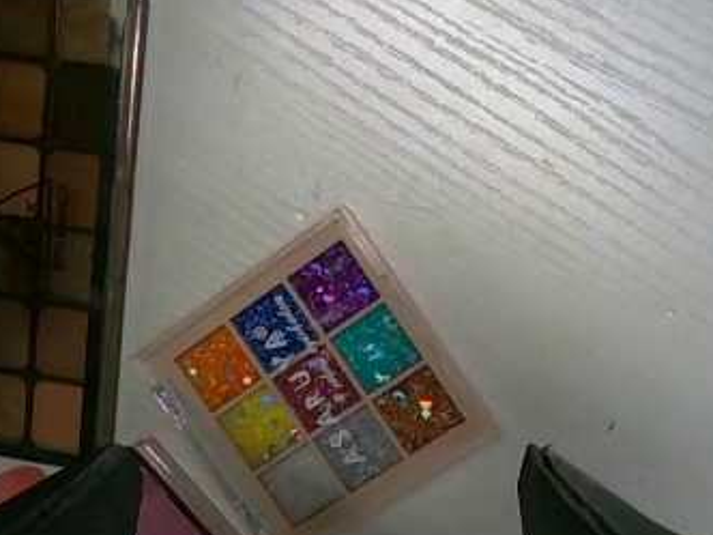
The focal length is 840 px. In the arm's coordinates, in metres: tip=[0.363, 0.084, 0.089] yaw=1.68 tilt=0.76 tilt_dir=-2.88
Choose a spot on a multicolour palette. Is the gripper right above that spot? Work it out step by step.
Multicolour palette: at (323, 394)
Spot straight below the gripper: (379, 400)
Gap right in the picture ≈ -0.015 m
Gap up in the picture ≈ 0.001 m
Picture right, in the arm's axes = (cos(yaw), sin(yaw)) = (cos(1.68), sin(1.68)) = (-0.109, 0.994)
Picture up, in the arm's axes = (-sin(yaw), cos(yaw)) = (-0.994, -0.109)
Move = gap right × picture right + gap up × picture up = -0.015 × (-0.109, 0.994) + 0.001 × (-0.994, -0.109) = (0.001, -0.015) m
Target = tip + move = (0.363, 0.084) + (0.001, -0.015) = (0.364, 0.069) m
Distance to move = √(0.001² + (-0.015)²) = 0.015 m
Lined up (within 0.02 m)? 0.015 < 0.02, so yes
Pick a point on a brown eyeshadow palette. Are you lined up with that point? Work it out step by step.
Brown eyeshadow palette: at (41, 50)
Spot straight below the gripper: (379, 400)
Gap right in the picture ≈ -0.089 m
Gap up in the picture ≈ 0.089 m
Picture right, in the arm's axes = (cos(yaw), sin(yaw)) = (cos(1.68), sin(1.68)) = (-0.109, 0.994)
Picture up, in the arm's axes = (-sin(yaw), cos(yaw)) = (-0.994, -0.109)
Move = gap right × picture right + gap up × picture up = -0.089 × (-0.109, 0.994) + 0.089 × (-0.994, -0.109) = (-0.079, -0.098) m
Target = tip + move = (0.363, 0.084) + (-0.079, -0.098) = (0.284, -0.014) m
Distance to move = √((-0.079)² + (-0.098)²) = 0.126 m
Lined up (within 0.02 m)? 0.126 ≥ 0.02, so no
